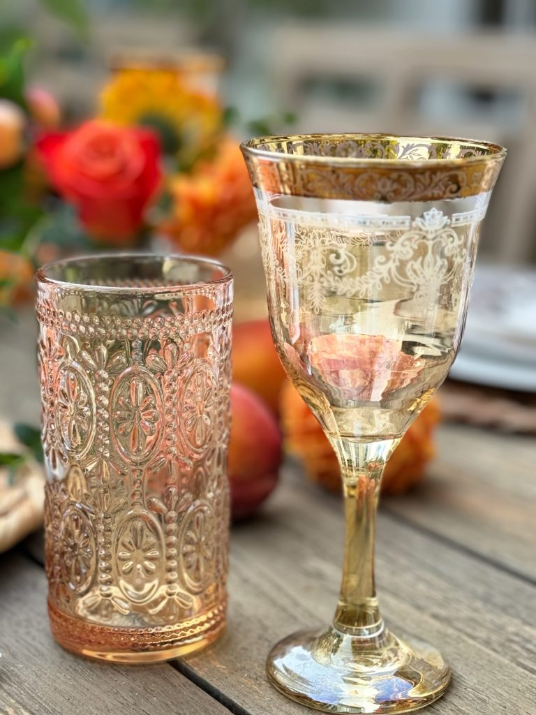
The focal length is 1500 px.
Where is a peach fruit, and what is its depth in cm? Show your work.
Position in the image: (251, 451)
Edges: (251, 391), (251, 512)
Apparent size = 512 - 391 = 121 px
Physical size ≈ 5.3 cm
Depth = focal length * physical size / apparent size = 1500 * 5.3 / 121 = 65.7 cm
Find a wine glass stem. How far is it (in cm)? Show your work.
Position in the image: (360, 535)
Edges: (357, 635), (363, 443)
Apparent size = sqrt((363 - 357)^2 + (635 - 443)^2) = 192 px
Physical size ≈ 6.9 cm
Depth = focal length * physical size / apparent size = 1500 * 6.9 / 192 = 53.9 cm
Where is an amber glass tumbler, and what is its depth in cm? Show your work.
Position in the image: (137, 452)
Edges: (134, 255), (137, 660)
Apparent size = sqrt((137 - 134)^2 + (660 - 255)^2) = 405 px
Physical size ≈ 14.6 cm
Depth = focal length * physical size / apparent size = 1500 * 14.6 / 405 = 54.1 cm
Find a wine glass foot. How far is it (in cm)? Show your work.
Position in the image: (356, 673)
Edges: (266, 665), (449, 679)
Apparent size = sqrt((449 - 266)^2 + (679 - 665)^2) = 184 px
Physical size ≈ 6.4 cm
Depth = focal length * physical size / apparent size = 1500 * 6.4 / 184 = 52.2 cm
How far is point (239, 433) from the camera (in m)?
0.65
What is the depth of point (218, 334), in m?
0.54
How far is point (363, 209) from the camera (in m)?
0.47
